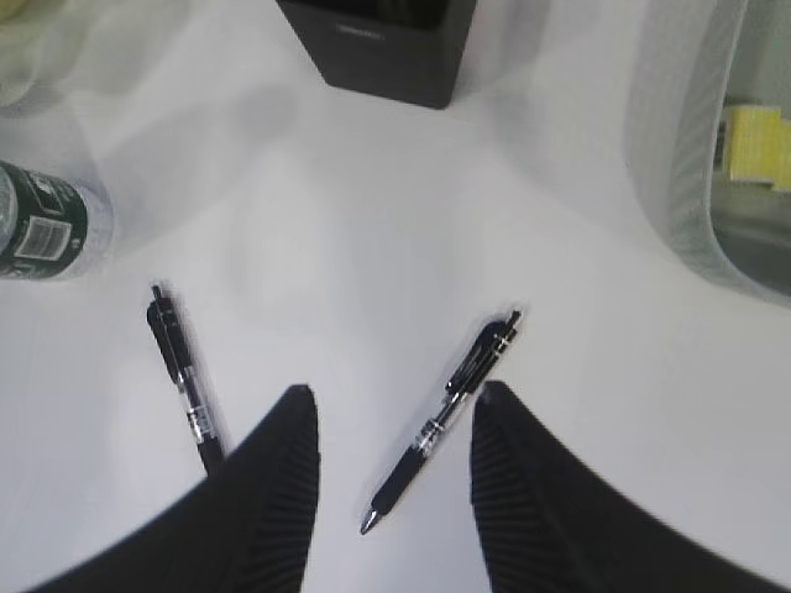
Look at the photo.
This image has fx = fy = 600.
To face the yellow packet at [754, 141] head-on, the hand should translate 7.1in right and 0.3in up.
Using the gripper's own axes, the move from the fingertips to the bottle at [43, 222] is 6.7in left, 1.2in down and 7.6in forward.
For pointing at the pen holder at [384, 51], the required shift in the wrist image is up.
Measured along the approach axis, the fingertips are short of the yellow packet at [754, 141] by 7.5in.
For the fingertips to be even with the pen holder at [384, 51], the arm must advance 7.6in.
